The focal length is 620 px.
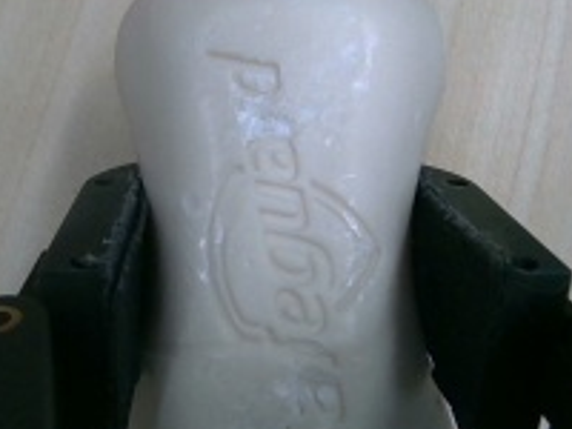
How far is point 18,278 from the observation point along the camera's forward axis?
131 mm

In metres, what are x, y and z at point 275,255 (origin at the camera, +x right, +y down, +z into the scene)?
(-0.001, 0.005, 0.073)

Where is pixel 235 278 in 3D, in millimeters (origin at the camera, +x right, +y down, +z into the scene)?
(-6, 7, 72)

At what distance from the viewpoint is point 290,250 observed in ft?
0.239

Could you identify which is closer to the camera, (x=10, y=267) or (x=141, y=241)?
(x=141, y=241)

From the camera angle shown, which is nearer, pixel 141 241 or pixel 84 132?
pixel 141 241

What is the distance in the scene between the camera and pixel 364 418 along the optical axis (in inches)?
2.88

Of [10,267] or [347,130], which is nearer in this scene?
[347,130]

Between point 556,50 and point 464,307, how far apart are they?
9.2 centimetres

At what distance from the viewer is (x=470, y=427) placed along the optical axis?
0.253 ft

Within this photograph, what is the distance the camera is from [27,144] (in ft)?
0.434

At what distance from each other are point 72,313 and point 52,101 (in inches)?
3.21

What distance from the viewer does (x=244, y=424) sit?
7.1 cm

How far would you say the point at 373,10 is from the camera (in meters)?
0.077

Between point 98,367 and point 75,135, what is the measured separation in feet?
0.256

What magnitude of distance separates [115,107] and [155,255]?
0.067m

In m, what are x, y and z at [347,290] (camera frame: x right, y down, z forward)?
(0.007, 0.009, 0.074)

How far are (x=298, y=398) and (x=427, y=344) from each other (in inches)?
0.85

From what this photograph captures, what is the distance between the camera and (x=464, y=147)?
142mm

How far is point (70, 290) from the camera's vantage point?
0.065 metres

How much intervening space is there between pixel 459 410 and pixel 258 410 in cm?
2.5
